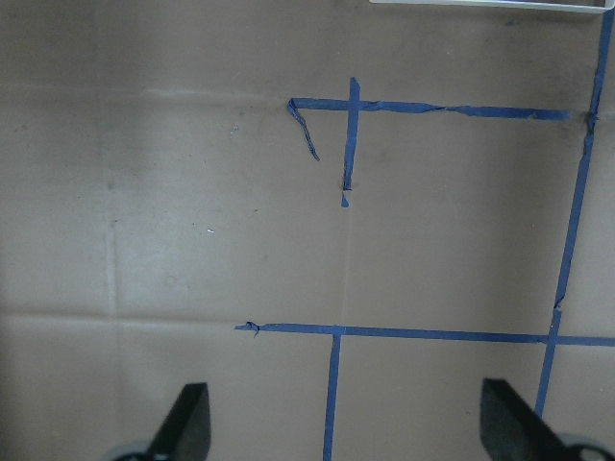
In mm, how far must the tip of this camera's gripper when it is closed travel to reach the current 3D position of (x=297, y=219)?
314

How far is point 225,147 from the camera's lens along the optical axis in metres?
0.45

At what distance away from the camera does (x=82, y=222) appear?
46.7 centimetres

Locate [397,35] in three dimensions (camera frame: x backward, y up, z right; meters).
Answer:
(-0.426, 0.187, 0.084)

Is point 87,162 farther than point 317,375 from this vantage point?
No

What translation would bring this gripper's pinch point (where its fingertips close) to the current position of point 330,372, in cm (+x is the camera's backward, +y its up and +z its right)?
(-34.3, -10.2, 1.1)

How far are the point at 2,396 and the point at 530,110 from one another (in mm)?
657

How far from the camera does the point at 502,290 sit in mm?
482

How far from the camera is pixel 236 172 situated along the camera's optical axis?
455mm

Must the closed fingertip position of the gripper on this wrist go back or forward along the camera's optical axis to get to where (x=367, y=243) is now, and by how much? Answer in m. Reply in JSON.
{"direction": "forward", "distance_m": 0.311}

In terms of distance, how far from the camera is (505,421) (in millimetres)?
126

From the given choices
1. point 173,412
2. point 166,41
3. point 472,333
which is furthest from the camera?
point 472,333

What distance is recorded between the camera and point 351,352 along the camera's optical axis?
0.50 m

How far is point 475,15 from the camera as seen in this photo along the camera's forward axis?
16.62 inches

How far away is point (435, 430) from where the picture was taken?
518 mm

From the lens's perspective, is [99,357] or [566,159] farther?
[99,357]

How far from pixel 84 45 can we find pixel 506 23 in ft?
1.33

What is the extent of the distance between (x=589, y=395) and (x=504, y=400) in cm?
48.3

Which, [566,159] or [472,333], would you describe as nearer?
[566,159]

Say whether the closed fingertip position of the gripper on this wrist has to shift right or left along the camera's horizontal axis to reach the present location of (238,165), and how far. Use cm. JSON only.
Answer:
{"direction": "left", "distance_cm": 8.4}

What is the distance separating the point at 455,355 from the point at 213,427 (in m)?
0.29

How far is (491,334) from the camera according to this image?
1.614 ft

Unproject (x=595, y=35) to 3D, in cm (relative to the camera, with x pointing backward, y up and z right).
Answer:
(-42.5, 18.8, 27.4)

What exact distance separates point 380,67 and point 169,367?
1.285ft

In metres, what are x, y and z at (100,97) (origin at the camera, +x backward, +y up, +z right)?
(-0.440, 0.131, -0.206)

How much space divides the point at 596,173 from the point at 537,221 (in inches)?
2.92

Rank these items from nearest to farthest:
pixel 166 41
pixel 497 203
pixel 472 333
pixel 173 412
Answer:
pixel 173 412 → pixel 166 41 → pixel 497 203 → pixel 472 333
